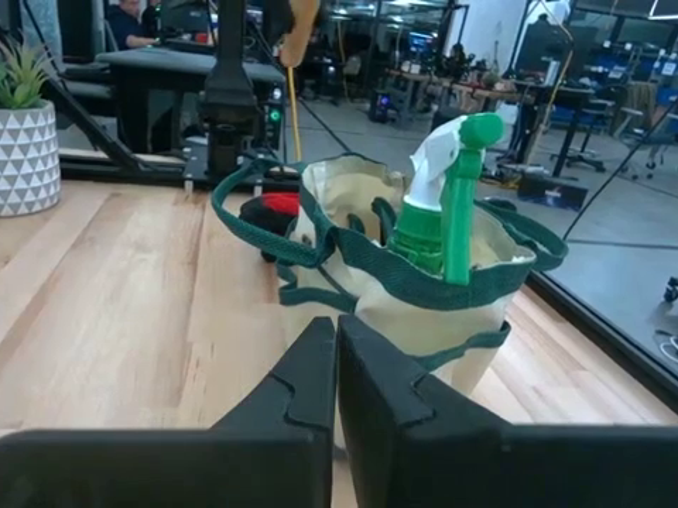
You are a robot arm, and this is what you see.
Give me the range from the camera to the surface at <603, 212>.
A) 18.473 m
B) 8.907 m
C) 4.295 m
C
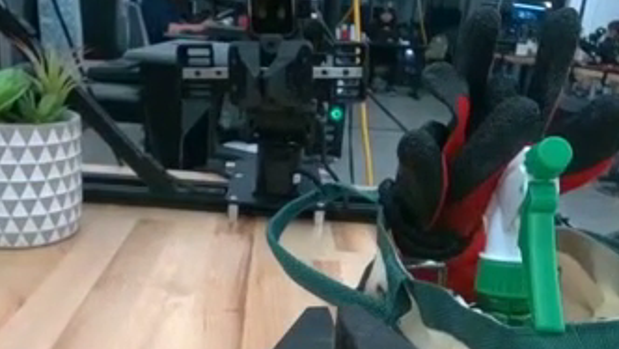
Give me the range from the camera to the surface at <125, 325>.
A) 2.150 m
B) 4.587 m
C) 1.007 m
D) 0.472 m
D
